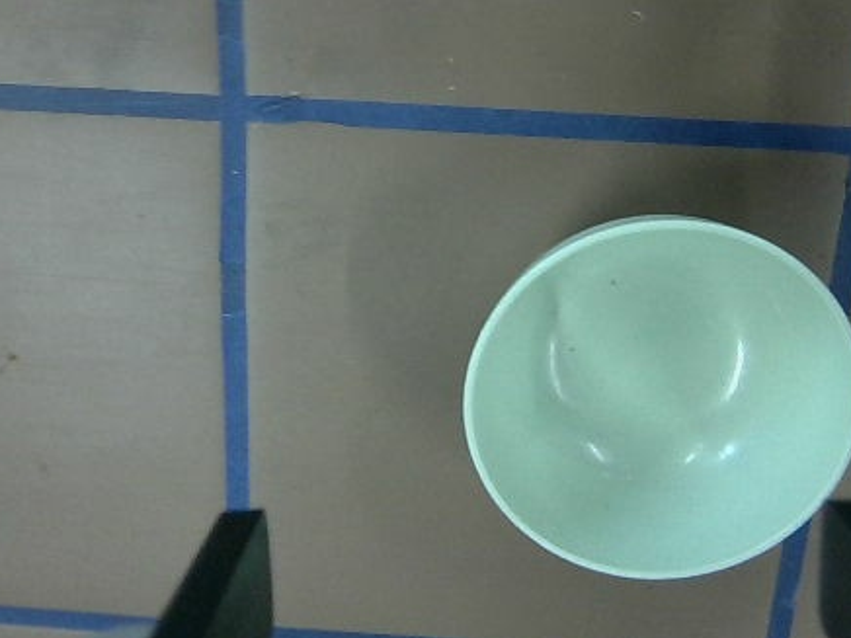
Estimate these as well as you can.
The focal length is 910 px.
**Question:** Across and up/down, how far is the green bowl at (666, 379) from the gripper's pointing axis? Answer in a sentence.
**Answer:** It's 0.064 m to the right and 0.035 m down.

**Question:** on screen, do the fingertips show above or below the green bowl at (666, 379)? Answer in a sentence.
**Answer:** In the shot, the fingertips are below the green bowl at (666, 379).

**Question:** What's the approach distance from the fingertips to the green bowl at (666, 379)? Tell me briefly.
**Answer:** 0.196 m.

